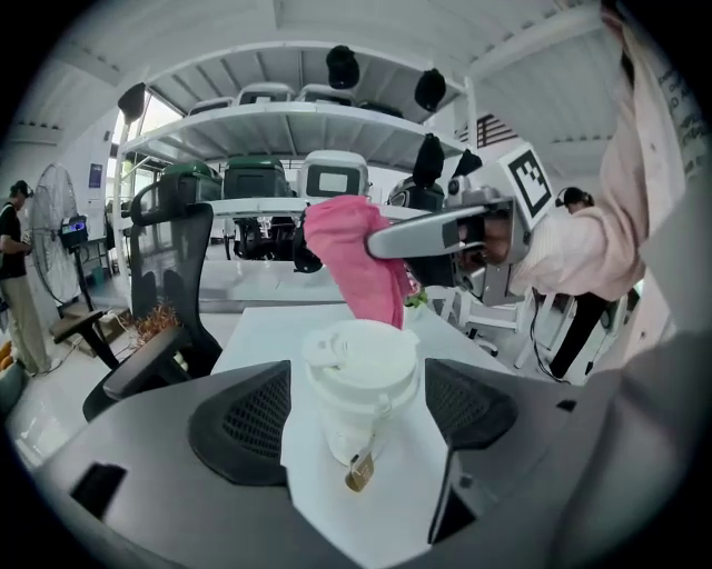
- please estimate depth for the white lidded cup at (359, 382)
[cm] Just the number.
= 8.6
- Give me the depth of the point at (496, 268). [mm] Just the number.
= 138
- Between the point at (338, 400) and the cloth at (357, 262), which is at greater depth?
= cloth at (357, 262)
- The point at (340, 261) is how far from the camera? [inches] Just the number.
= 6.0
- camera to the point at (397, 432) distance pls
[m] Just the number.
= 0.202
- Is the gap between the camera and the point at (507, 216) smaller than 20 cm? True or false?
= true
